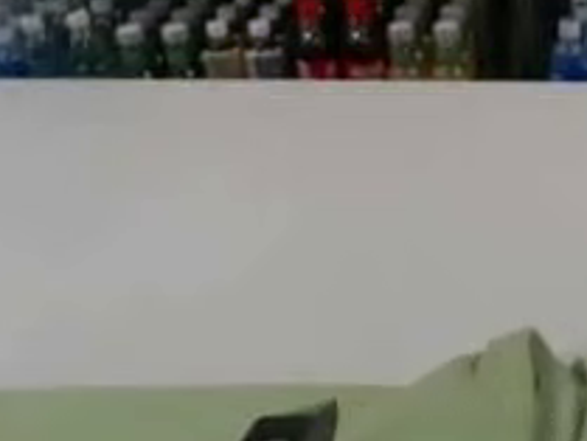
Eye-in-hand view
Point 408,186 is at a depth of 53.7 cm.
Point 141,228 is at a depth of 54.6 cm.
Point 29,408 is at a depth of 42.8 cm.
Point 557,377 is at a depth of 38.0 cm.
